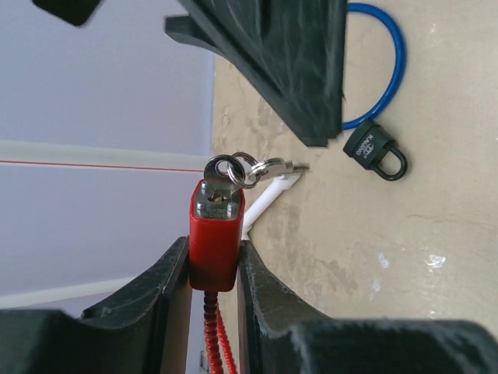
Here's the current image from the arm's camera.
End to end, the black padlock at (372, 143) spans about 8.6 centimetres.
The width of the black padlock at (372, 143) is 5.1 centimetres.
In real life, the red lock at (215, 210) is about 3.5 centimetres long.
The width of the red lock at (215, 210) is 1.7 centimetres.
